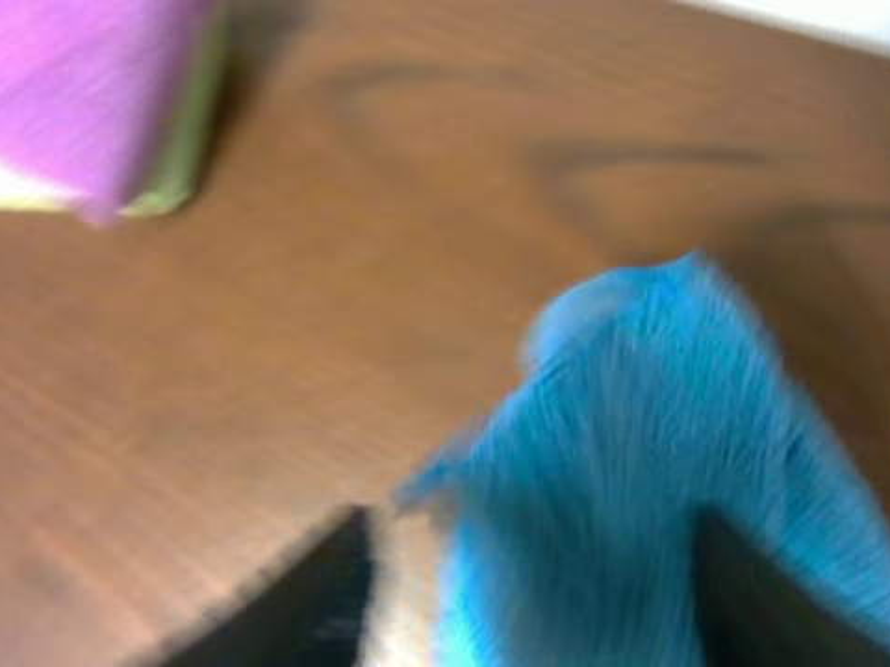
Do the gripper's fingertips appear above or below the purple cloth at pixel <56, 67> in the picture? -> Below
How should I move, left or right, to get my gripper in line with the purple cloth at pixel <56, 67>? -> Left
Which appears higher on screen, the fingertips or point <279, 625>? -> The fingertips
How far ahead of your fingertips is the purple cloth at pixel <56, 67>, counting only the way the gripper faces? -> 7.4 in
